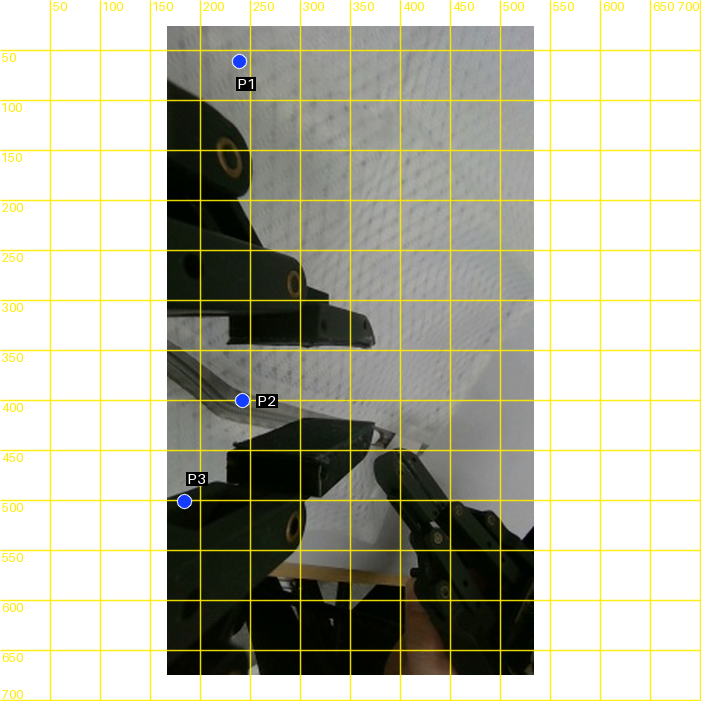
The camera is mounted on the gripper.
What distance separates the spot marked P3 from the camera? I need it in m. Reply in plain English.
I'd estimate 0.067 meters.
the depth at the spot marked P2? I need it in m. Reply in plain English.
Estimated at 0.158 meters.
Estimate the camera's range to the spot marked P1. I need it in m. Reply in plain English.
Approximately 0.109 meters.
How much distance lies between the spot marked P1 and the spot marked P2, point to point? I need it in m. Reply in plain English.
About 0.130 meters apart.
